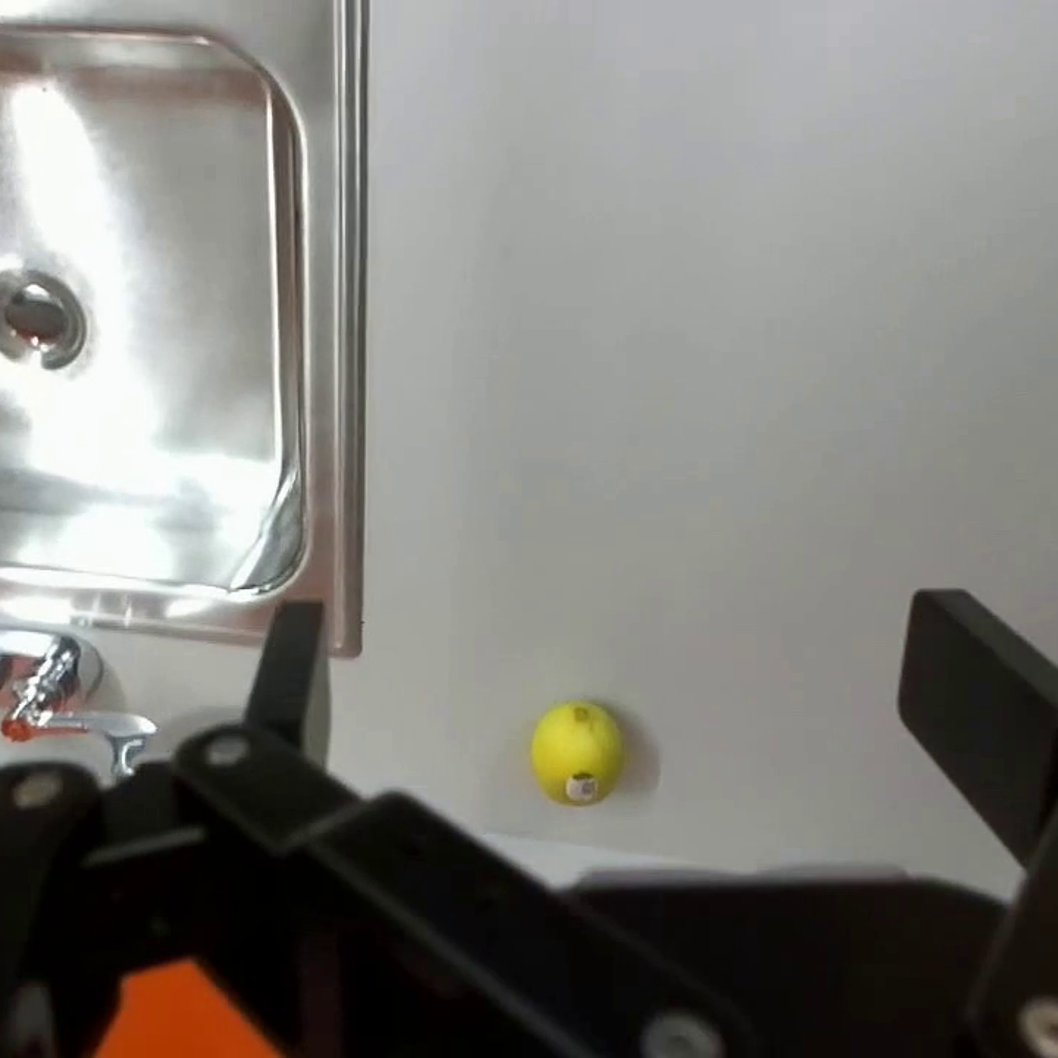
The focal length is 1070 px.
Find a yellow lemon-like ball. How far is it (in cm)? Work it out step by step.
Position in the image: (576, 751)
Endpoints: (577, 701), (577, 804)
Size in pixels = 804 - 701 = 103 px
Real size ≈ 5.9 cm
Depth = focal length × real size / size in pixels = 1070 × 5.9 / 103 = 61.3 cm
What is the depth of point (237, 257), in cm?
62.0
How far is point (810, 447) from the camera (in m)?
0.534
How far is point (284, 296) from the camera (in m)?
0.614
